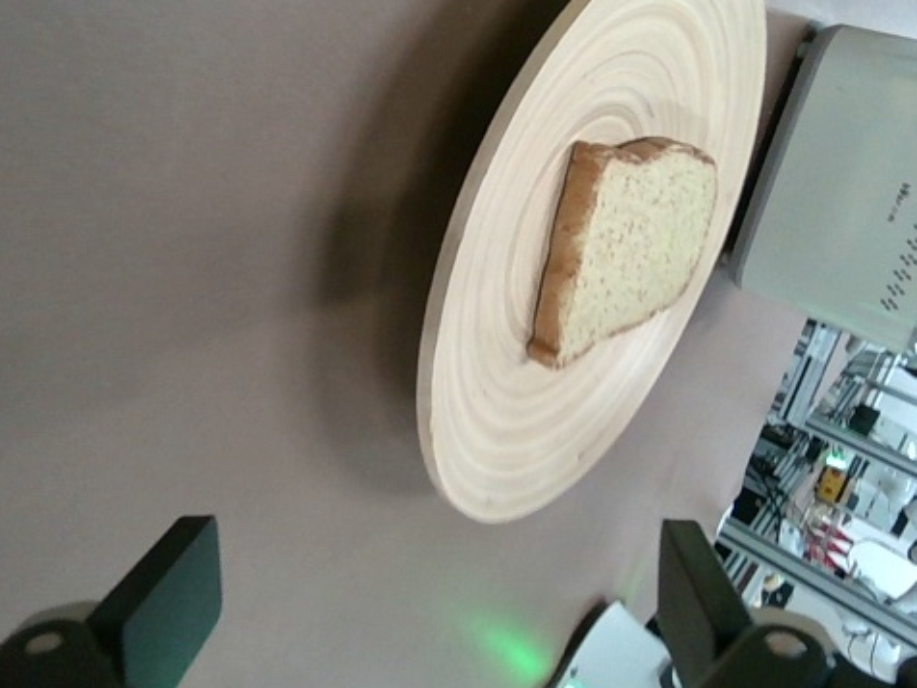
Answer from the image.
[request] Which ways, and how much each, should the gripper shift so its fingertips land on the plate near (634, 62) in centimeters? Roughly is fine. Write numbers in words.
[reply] Eight centimetres to the right; fifteen centimetres up; twenty centimetres forward.
